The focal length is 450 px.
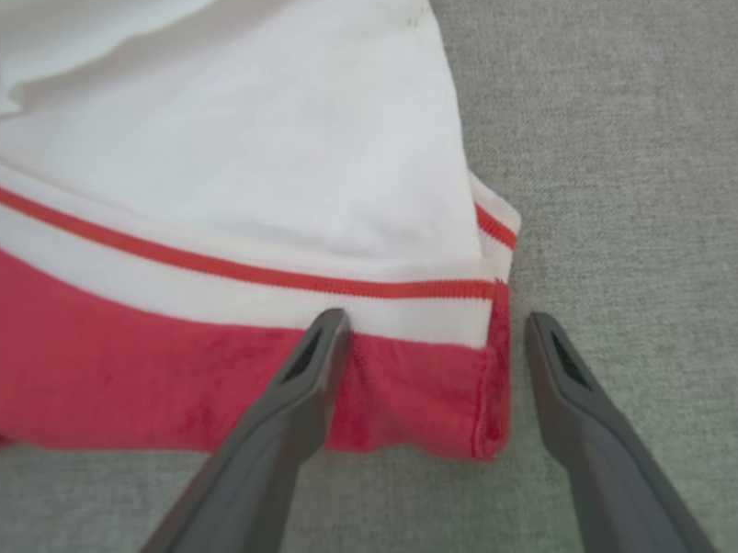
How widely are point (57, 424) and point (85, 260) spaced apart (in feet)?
0.123

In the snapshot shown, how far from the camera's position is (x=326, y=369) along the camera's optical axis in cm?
8.9

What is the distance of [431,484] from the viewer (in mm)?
99

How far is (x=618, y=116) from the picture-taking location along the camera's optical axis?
11.4 centimetres

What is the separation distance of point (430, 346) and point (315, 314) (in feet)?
0.090

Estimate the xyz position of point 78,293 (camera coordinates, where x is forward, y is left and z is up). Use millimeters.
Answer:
(118, 68, -4)

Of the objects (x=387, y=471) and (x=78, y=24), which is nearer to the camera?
(x=387, y=471)

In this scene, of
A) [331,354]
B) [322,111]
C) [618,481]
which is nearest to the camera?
[618,481]

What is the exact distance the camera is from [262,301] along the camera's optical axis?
110 mm

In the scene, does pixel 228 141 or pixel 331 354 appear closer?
pixel 331 354

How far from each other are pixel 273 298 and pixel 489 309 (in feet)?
0.163

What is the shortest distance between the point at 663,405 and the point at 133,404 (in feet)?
0.384

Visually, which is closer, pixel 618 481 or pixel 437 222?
pixel 618 481

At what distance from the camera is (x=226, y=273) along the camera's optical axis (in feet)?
0.372

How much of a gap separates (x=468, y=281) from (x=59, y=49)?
128 mm

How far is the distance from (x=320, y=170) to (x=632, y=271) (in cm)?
8.1

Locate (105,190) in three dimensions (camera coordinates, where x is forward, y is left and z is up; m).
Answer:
(0.123, 0.066, 0.022)

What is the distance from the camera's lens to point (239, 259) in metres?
0.114

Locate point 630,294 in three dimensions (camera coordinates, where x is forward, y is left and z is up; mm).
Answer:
(101, -62, -5)

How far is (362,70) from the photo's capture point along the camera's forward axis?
0.397ft

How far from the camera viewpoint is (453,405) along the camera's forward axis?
0.312ft

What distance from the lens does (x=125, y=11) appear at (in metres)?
0.131

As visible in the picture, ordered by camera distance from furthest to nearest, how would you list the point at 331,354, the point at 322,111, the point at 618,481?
the point at 322,111 → the point at 331,354 → the point at 618,481
